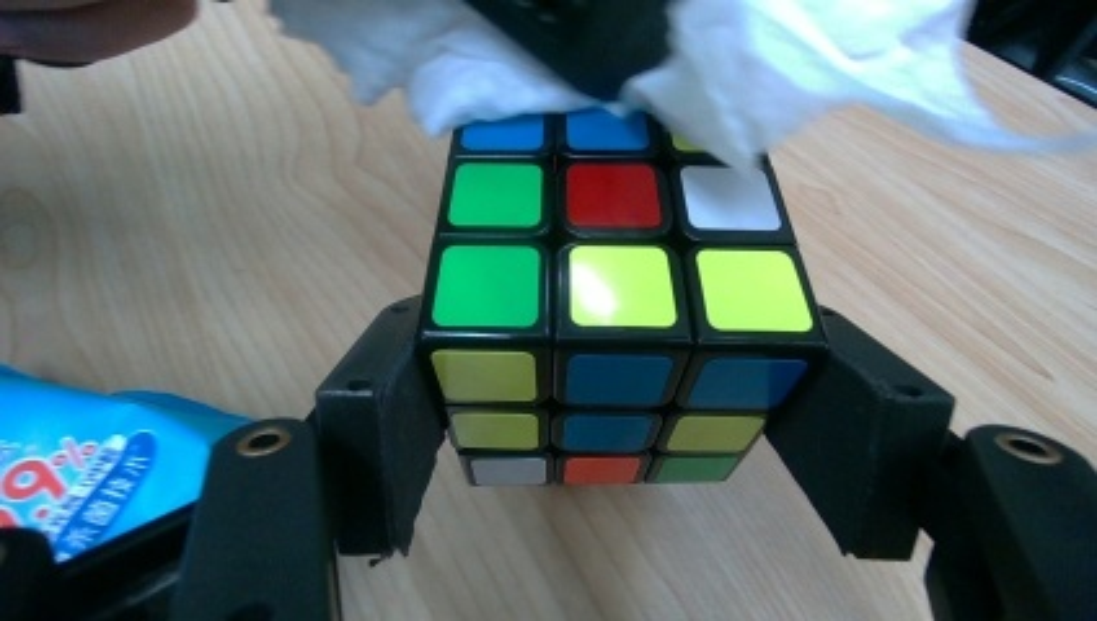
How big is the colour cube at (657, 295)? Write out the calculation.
True size: about 4.9 cm
Opposite edges: (425, 299), (810, 294)
Size in pixels = sqrt((810 - 425)^2 + (299 - 294)^2) = 385 px
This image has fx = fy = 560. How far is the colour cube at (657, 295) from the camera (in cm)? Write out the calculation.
Distance = focal length * true size / size in pixels = 560 * 4.9 / 385 = 7.1 cm
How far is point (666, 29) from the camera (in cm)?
8.0
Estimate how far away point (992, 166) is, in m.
0.263
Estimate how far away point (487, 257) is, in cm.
7.2
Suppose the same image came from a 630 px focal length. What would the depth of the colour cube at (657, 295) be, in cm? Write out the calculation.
Distance = focal length * true size / size in pixels = 630 * 4.9 / 385 = 8.0 cm
